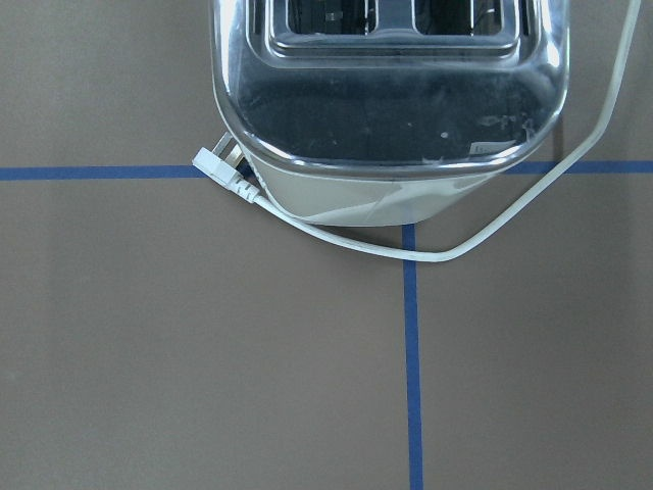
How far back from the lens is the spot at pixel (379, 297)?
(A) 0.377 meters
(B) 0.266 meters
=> (A)
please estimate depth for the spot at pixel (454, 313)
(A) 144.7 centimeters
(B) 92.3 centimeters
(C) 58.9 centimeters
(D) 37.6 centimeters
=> (D)
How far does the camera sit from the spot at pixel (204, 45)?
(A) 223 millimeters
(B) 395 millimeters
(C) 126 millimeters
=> (B)
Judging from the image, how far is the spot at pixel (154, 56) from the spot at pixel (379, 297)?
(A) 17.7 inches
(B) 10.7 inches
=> (B)
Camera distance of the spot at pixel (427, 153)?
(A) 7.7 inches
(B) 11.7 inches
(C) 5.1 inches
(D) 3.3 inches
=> (A)
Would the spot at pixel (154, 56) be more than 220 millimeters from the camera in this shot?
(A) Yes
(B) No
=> (A)
